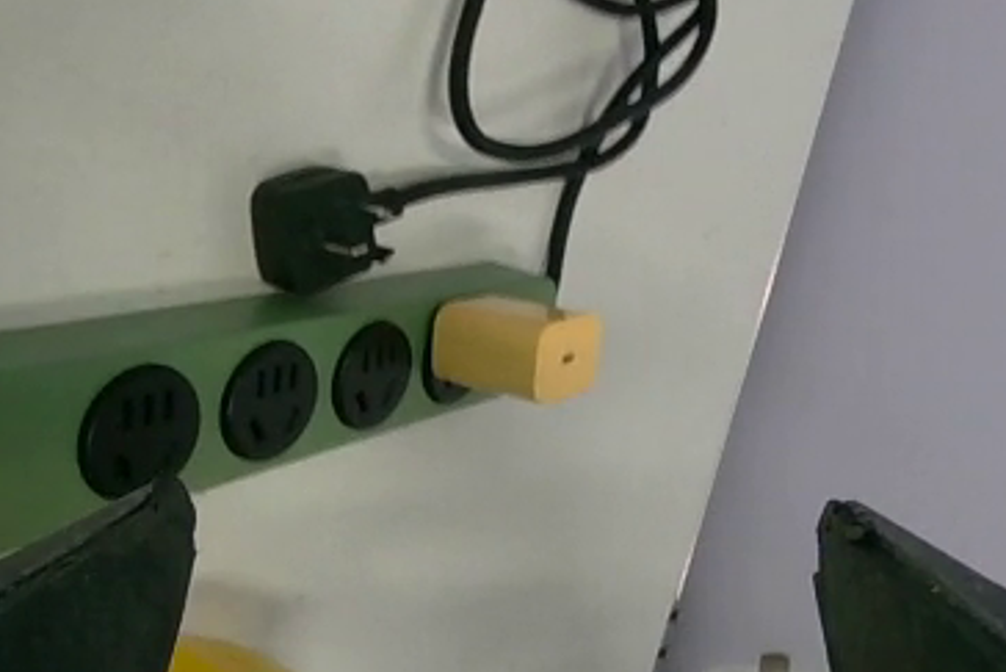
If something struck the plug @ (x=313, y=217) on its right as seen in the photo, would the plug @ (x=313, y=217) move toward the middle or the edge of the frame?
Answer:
the edge
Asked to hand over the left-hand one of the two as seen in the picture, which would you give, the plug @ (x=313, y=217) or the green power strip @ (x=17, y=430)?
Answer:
the green power strip
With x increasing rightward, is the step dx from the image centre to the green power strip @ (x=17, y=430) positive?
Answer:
no
